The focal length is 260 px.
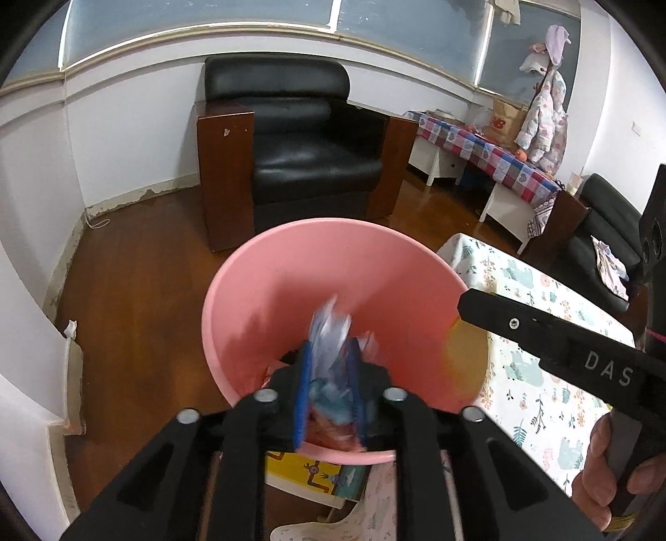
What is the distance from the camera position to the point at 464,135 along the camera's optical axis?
1.347 meters

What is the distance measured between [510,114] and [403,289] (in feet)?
6.238

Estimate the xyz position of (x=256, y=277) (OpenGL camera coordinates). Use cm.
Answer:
(-7.1, 0.5, -23.5)

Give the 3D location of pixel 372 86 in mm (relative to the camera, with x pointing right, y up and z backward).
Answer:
(286, 1371, -1396)

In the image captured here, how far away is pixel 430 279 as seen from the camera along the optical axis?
0.809 ft

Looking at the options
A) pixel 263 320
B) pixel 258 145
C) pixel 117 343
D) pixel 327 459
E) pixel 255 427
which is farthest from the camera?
pixel 258 145

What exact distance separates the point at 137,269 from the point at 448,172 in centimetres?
219.1

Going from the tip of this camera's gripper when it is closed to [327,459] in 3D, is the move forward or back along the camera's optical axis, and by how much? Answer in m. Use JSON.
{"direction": "back", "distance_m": 0.020}

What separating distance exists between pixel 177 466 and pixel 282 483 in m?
0.352

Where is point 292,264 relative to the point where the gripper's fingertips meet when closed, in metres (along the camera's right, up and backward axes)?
(-0.041, 0.054, -0.135)

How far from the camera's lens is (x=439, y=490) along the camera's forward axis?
0.131ft

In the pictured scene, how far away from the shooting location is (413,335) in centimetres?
27.4

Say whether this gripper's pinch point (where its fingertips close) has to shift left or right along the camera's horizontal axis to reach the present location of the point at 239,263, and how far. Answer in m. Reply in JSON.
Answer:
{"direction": "left", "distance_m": 0.078}

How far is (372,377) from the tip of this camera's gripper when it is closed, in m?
0.043

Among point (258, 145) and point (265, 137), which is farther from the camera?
point (265, 137)

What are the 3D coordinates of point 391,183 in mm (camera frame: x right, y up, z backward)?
(278, 465, -1123)

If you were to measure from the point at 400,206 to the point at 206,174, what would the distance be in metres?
1.128

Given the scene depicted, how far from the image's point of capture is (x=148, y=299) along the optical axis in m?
0.765

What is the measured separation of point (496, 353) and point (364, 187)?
956mm

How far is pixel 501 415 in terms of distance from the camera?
16.7cm

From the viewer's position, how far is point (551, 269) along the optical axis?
42.17 inches

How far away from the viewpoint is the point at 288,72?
97.4 cm

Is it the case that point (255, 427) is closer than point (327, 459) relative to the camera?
Yes

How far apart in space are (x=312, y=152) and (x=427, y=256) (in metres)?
0.898

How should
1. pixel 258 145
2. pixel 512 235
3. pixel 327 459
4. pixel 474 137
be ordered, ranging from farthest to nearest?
pixel 512 235, pixel 474 137, pixel 258 145, pixel 327 459

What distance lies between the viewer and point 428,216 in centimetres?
144.1

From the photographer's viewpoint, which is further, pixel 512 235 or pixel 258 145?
pixel 512 235
